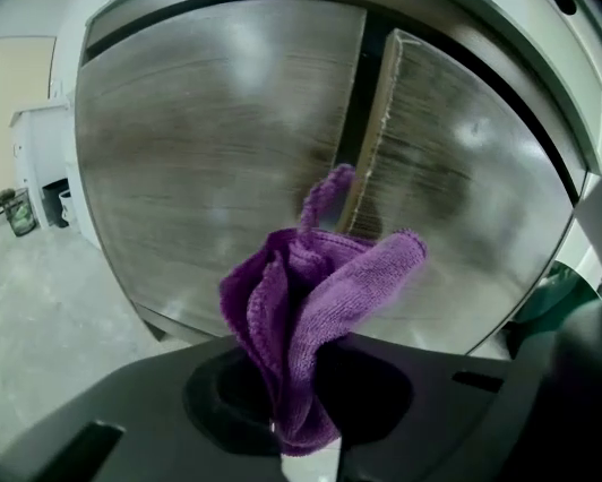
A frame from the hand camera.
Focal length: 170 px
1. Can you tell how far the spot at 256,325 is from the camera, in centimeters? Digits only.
7.1
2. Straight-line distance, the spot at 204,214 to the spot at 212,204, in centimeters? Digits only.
1.6
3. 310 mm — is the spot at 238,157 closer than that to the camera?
yes
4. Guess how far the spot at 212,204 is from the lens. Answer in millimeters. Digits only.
148
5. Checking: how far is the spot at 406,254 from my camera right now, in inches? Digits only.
3.2
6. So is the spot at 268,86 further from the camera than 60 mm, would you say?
yes
